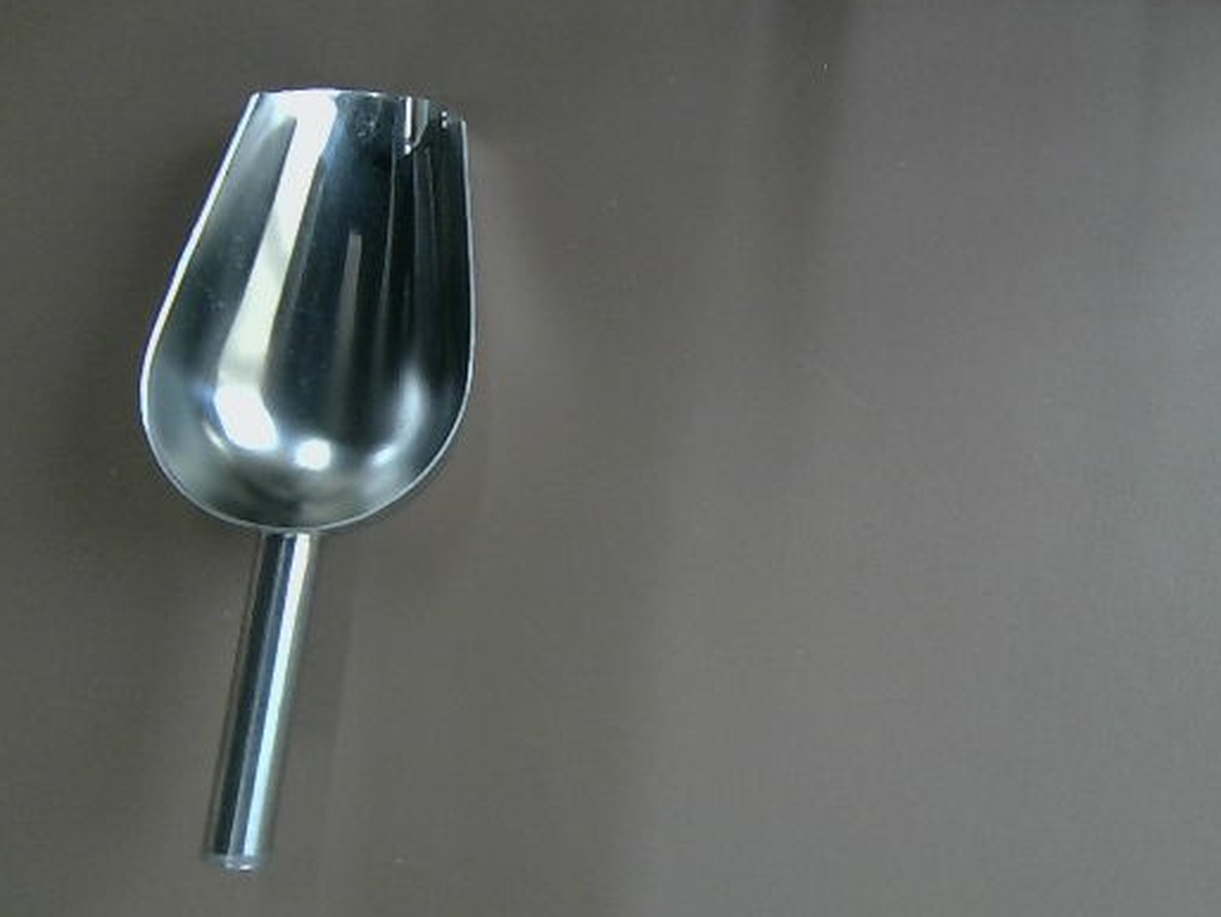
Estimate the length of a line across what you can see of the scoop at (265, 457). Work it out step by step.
Real span ≈ 7.7 cm
Edge pixels: (140, 402), (384, 510)
Span in pixels = √((384 − 140)² + (510 − 402)²) = 267 px
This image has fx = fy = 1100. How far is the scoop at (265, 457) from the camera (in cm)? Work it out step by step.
Depth = focal length × real span ÷ span in pixels = 1100 × 7.7 ÷ 267 = 31.7 cm
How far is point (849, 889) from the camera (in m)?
0.355
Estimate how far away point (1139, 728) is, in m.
0.354
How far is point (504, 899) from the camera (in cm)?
35.7
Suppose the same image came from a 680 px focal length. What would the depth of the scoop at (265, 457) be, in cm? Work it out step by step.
Depth = focal length × real span ÷ span in pixels = 680 × 7.7 ÷ 267 = 19.6 cm
